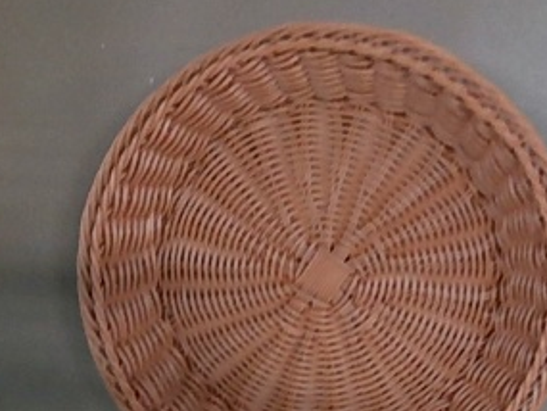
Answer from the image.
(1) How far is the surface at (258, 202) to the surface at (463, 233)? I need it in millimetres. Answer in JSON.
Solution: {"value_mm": 130}
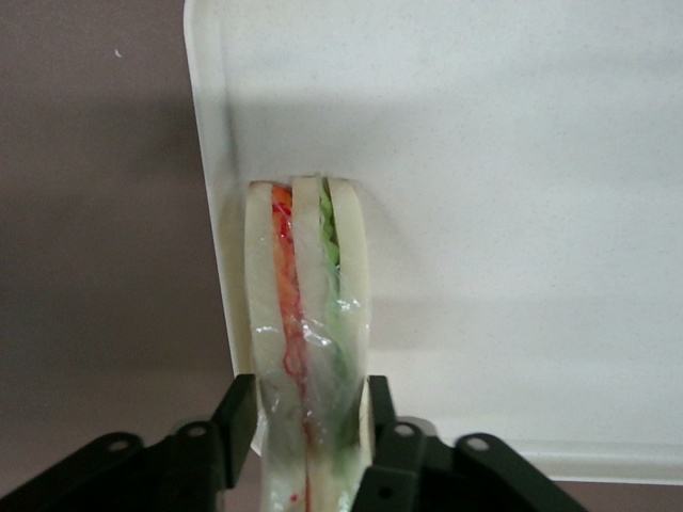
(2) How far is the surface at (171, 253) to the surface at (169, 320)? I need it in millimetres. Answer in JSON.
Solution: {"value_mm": 41}
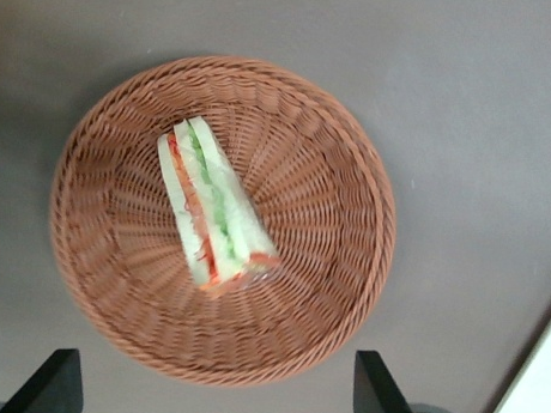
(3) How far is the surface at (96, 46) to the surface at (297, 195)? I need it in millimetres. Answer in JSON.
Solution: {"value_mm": 223}
